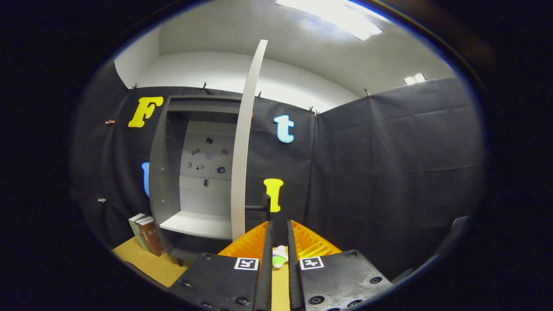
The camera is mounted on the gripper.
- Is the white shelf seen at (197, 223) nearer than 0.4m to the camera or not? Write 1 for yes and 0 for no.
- 0
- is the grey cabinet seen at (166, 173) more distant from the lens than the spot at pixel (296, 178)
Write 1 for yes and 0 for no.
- 0
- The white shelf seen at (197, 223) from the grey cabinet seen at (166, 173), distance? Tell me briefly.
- 0.312m or so.
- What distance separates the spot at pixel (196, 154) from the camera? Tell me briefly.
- That's 0.723m.
